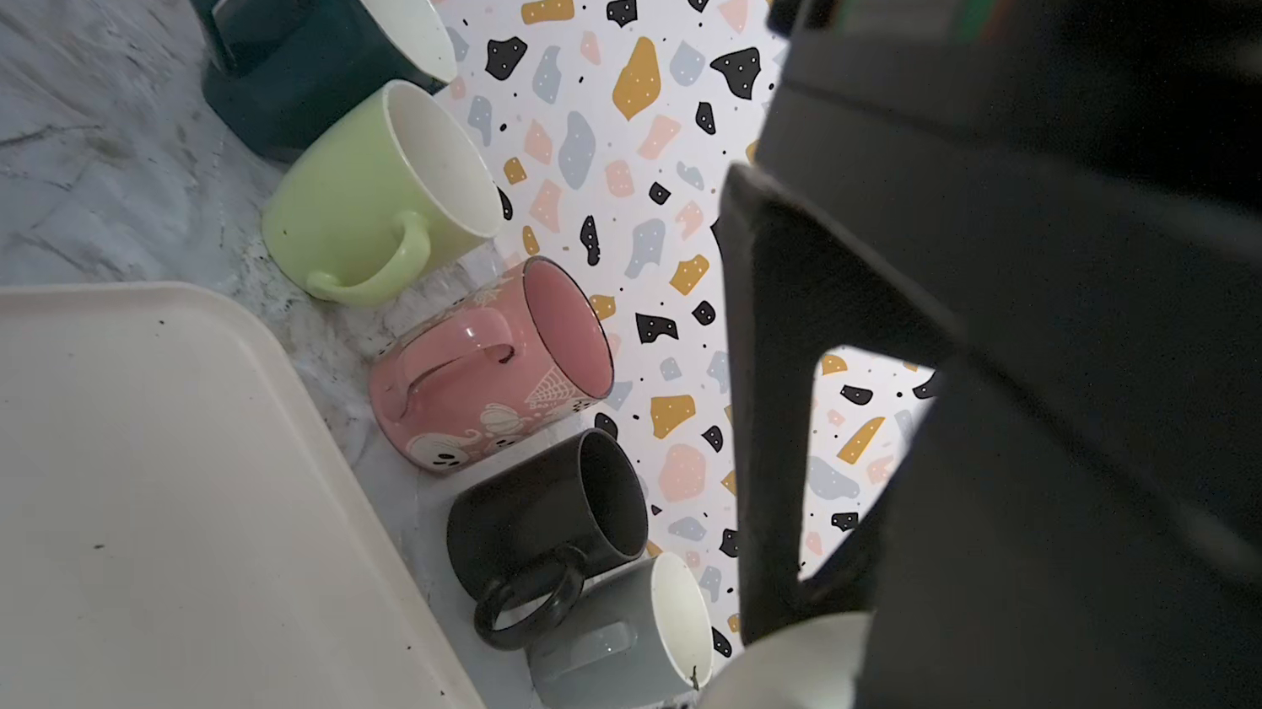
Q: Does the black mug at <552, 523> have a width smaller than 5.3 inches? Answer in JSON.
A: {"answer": true}
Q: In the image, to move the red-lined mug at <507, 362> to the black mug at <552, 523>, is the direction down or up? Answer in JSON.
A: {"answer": "down"}
